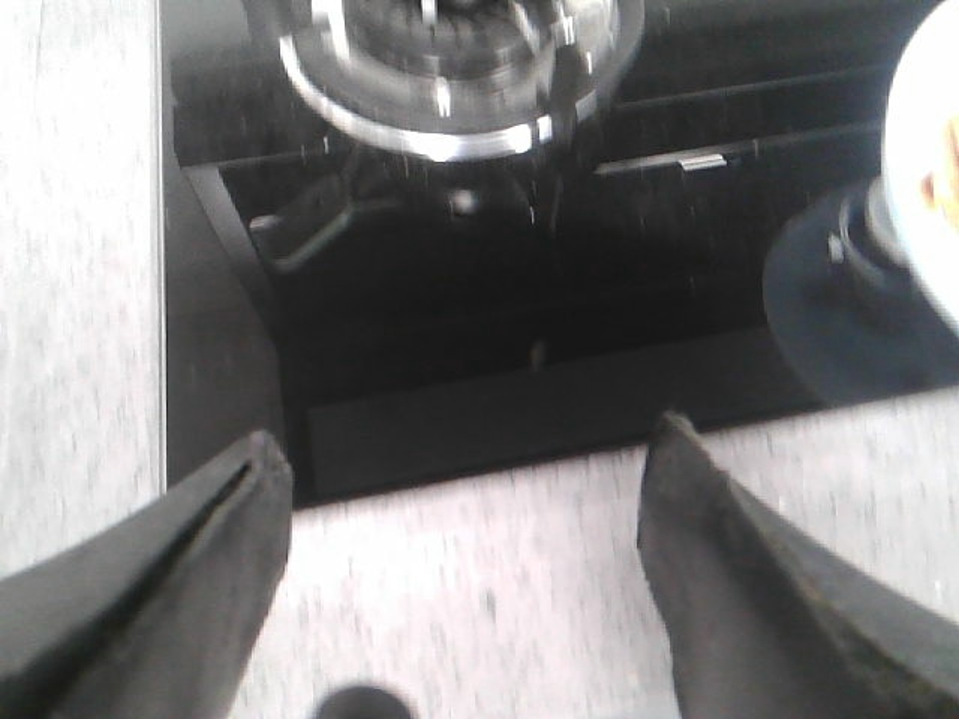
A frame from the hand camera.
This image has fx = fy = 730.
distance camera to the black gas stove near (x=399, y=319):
30.2 centimeters
